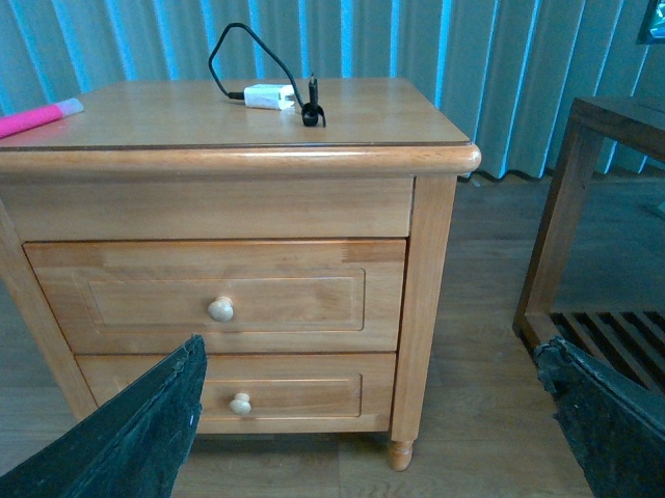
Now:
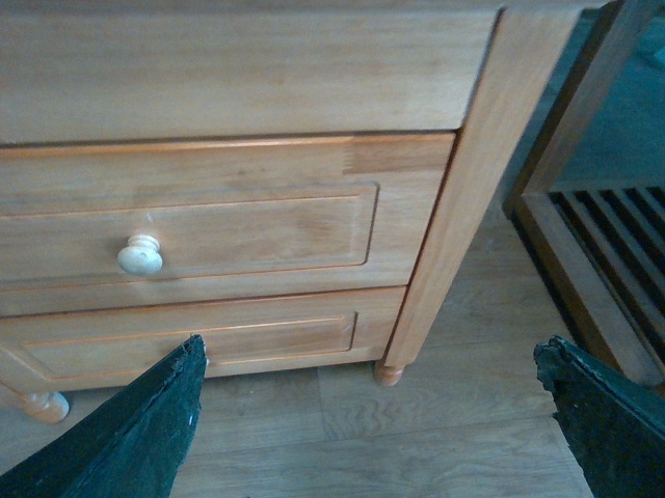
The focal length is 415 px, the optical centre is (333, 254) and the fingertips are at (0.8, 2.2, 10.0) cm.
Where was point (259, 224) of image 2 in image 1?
[293, 293]
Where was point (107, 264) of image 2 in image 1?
[199, 316]
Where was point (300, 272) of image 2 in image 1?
[319, 333]
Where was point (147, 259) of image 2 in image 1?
[225, 309]
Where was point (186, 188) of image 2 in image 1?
[253, 267]
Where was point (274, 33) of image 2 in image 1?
[304, 188]
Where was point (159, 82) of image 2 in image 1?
[248, 210]
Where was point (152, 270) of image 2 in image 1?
[226, 317]
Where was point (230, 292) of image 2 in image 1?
[271, 346]
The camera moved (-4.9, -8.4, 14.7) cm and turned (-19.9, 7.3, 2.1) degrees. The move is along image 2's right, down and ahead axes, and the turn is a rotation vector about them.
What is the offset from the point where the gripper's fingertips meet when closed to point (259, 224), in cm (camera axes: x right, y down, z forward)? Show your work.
Same point in image 1: (293, 293)
Lens distortion: small
Corrected for the turn = (293, 293) rotated by (19.9, -7.3, -2.1) degrees = (235, 148)
Parallax in y = 148 − 224 = -76 px
Pixels from centre = 148 − 254 = -106 px
Depth = (focal length × move down − pixels from centre × move ahead) / parallax = (415 × (-8.4) − (-106) × 14.7) / (-76) = (-3486 − (-1558.2)) / (-76) = -1927.8 / (-76) = 25.4 cm
Right of the camera = (x − centre x) × depth / focal length = (259 − 333) × 25.4 / 415 = -4.5 cm
Down from the camera = (y − centre y) × depth / focal length = (224 − 254) × 25.4 / 415 = -1.8 cm
From the fingertips = (right, down, depth) − fingertips = (-4.5, -1.8, 25.4) − (0.8, 2.2, 10.0) = (-5.3, -4.0, 15.4) cm
Between the fingers? no
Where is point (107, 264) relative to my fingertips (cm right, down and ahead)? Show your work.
Same point in image 1: (199, 316)
Lens distortion: small
Corrected for the turn = (199, 316) rotated by (19.9, -7.3, -2.1) degrees = (136, 176)
Parallax in y = 176 − 264 = -88 px
Pixels from centre = 176 − 254 = -78 px
Depth = (focal length × move down − pixels from centre × move ahead) / parallax = (415 × (-8.4) − (-78) × 14.7) / (-88) = (-3486 − (-1146.6)) / (-88) = -2339.4 / (-88) = 26.6 cm
Right of the camera = (x − centre x) × depth / focal length = (107 − 333) × 26.6 / 415 = -14.5 cm
Down from the camera = (y − centre y) × depth / focal length = (264 − 254) × 26.6 / 415 = 0.6 cm
From the fingertips = (right, down, depth) − fingertips = (-14.5, 0.6, 26.6) − (0.8, 2.2, 10.0) = (-15.3, -1.6, 16.6) cm
Between the fingers? no
